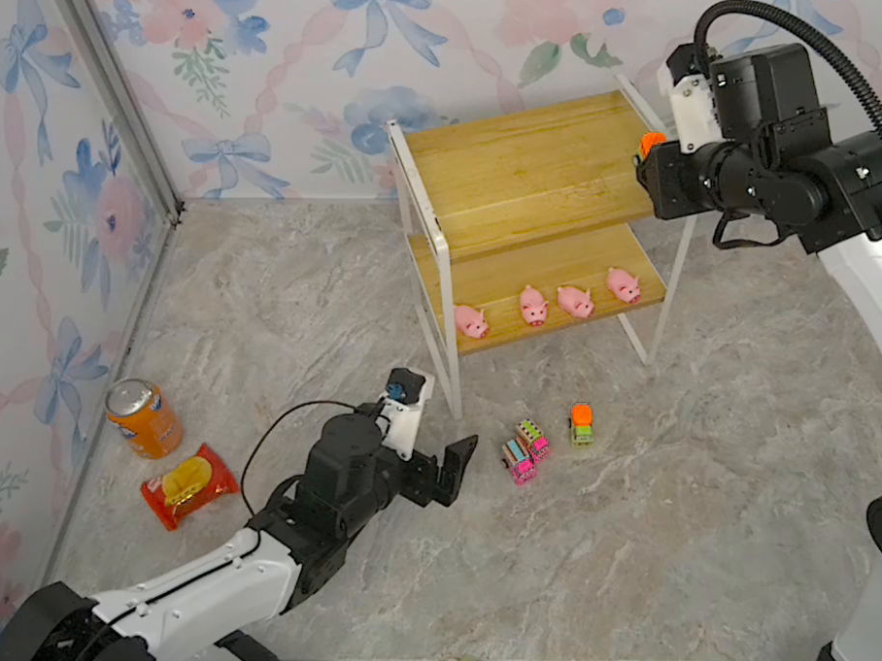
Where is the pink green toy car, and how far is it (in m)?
(530, 436), 0.926 m
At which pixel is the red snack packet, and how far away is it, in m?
(199, 478), 0.902 m
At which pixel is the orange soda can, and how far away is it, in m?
(139, 408), 0.862 m
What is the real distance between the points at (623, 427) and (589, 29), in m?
0.554
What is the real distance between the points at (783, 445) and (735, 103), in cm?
58.6
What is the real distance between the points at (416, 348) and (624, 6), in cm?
55.7
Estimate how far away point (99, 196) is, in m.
1.058
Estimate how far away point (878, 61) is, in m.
1.051
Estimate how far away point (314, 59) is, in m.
1.053
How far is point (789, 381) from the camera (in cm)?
101.9
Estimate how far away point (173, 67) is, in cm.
105.7
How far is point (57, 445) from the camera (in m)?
0.945
